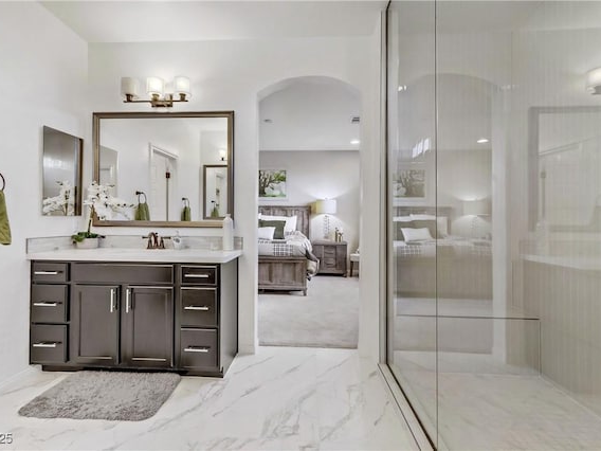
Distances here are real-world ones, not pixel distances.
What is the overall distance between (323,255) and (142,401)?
203 inches

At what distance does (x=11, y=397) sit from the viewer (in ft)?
6.99

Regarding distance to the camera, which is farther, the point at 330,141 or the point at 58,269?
the point at 330,141

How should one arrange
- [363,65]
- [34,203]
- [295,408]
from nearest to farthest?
[295,408], [34,203], [363,65]

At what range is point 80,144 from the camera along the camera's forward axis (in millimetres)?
3023

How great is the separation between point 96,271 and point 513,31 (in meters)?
2.66

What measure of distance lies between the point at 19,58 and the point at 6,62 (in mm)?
129

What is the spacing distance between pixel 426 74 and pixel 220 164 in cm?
184

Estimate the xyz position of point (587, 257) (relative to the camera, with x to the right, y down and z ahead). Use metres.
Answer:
(0.63, 0.07, 0.78)

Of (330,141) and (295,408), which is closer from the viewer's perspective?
(295,408)

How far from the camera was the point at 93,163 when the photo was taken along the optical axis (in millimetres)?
3049

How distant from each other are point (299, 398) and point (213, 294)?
35.2 inches

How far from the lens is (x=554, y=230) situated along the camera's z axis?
0.88 m

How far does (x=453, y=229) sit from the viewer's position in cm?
154

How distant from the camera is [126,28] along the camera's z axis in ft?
9.25

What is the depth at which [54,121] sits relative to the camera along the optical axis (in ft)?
8.83

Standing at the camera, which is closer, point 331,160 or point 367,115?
point 367,115

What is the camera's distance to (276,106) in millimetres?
4840

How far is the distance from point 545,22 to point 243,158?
2419 mm

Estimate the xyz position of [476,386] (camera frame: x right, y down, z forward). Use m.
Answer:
(0.64, 0.58, 1.27)

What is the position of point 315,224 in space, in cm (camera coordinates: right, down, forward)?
(32, -1, 746)

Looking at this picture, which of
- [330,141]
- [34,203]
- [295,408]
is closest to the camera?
[295,408]

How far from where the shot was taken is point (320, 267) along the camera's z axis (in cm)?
701
